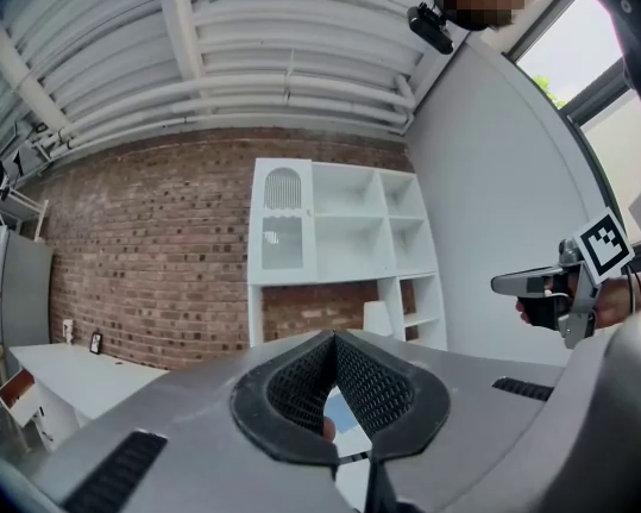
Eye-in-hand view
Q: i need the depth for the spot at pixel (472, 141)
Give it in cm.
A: Around 81.8 cm.
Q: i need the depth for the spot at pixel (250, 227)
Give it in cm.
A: Around 77.3 cm.
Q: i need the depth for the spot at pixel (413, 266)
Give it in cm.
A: Around 109.5 cm.
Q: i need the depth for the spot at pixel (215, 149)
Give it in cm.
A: Around 114.0 cm.
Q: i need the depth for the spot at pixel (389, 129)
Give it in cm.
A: Around 126.1 cm.
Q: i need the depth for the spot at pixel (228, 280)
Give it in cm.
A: Around 101.0 cm.
